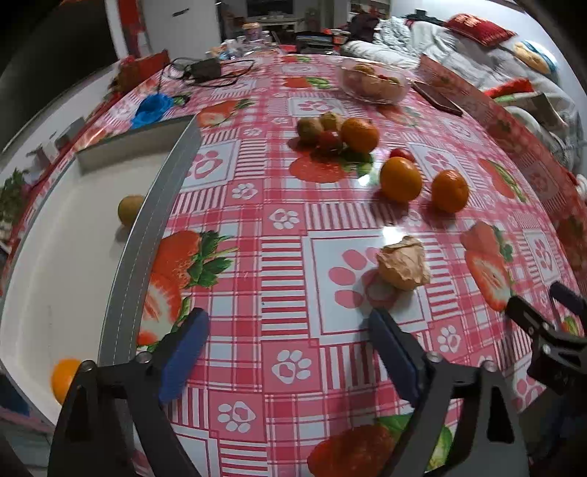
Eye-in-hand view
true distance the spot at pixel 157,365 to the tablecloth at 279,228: 110 mm
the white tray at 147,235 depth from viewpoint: 126 mm
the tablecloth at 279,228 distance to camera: 149 mm
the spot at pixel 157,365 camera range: 64 mm
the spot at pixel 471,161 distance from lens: 203 mm
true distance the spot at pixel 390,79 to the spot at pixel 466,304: 352 mm
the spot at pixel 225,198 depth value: 165 mm
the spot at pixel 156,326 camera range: 115 mm
